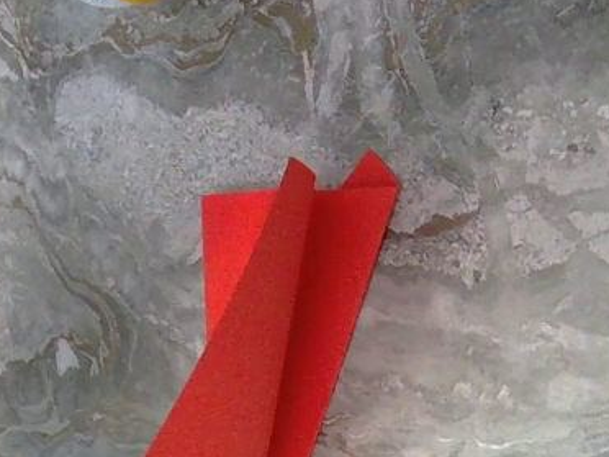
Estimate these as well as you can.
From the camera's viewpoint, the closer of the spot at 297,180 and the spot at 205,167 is the spot at 297,180.
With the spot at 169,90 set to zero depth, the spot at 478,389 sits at -89mm.
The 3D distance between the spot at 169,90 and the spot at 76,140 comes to 74mm.
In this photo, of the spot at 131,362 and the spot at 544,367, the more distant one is the spot at 131,362.
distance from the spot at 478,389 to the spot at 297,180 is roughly 77mm
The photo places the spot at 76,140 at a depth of 303mm.
